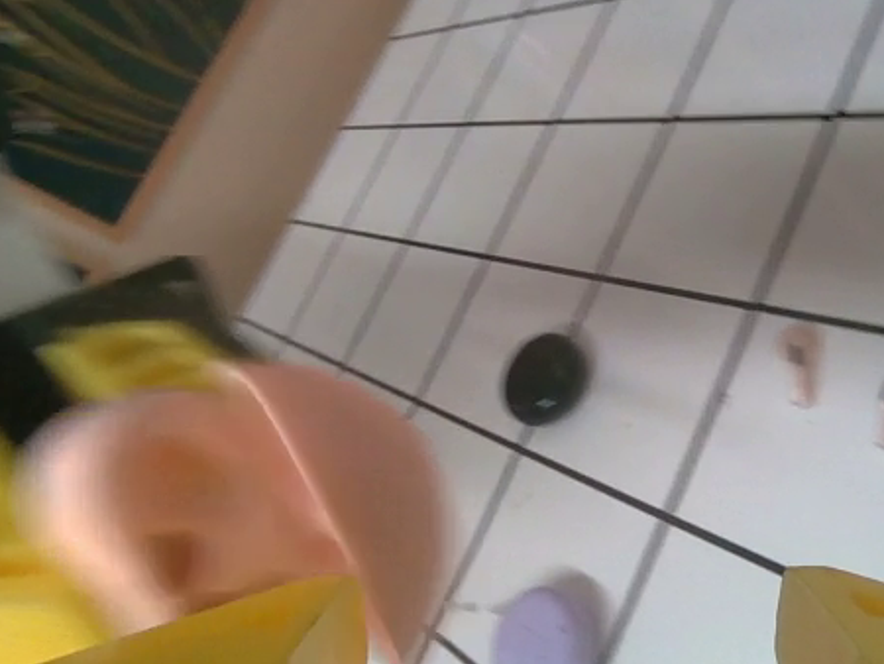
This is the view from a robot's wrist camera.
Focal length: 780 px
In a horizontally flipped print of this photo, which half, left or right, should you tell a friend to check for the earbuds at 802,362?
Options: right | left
left
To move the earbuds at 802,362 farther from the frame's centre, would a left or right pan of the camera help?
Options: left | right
left
